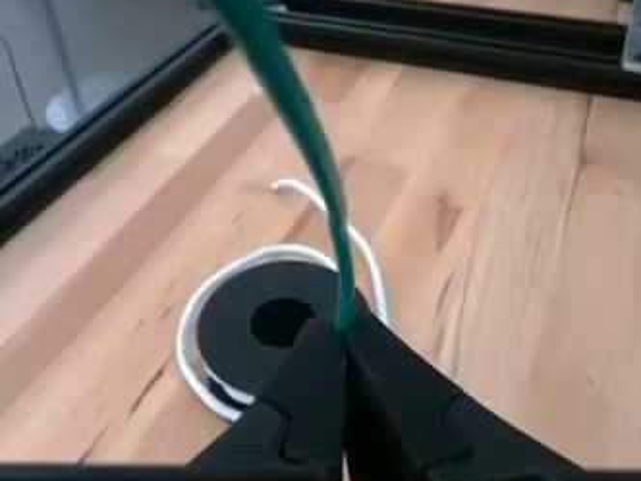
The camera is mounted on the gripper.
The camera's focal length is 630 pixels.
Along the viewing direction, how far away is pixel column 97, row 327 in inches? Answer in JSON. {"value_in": 11.3}
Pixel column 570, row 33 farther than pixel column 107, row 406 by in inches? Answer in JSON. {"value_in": 7.9}
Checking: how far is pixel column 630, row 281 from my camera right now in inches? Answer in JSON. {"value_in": 11.8}
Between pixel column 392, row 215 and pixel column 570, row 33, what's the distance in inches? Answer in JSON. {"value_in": 8.8}
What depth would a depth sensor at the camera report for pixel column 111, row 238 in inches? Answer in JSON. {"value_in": 13.1}
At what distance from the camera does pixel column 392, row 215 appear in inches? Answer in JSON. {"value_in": 13.4}
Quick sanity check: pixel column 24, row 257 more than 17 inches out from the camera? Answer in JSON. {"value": false}
